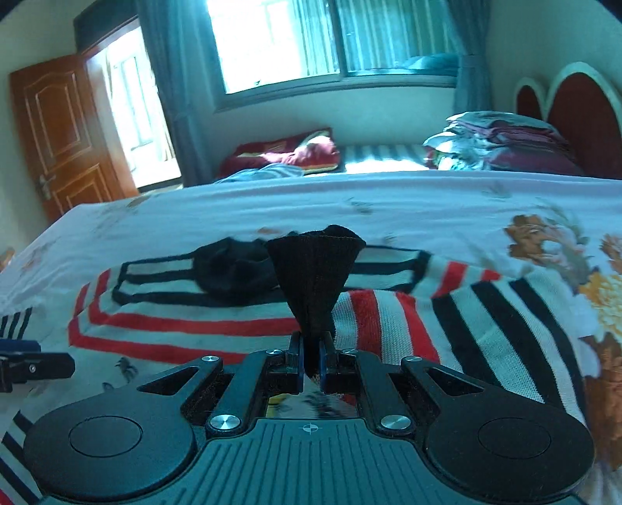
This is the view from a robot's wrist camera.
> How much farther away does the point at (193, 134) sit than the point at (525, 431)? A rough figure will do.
~1670 mm.
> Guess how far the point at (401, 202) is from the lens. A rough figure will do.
~397 mm.
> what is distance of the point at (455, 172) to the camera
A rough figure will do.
~449 mm.
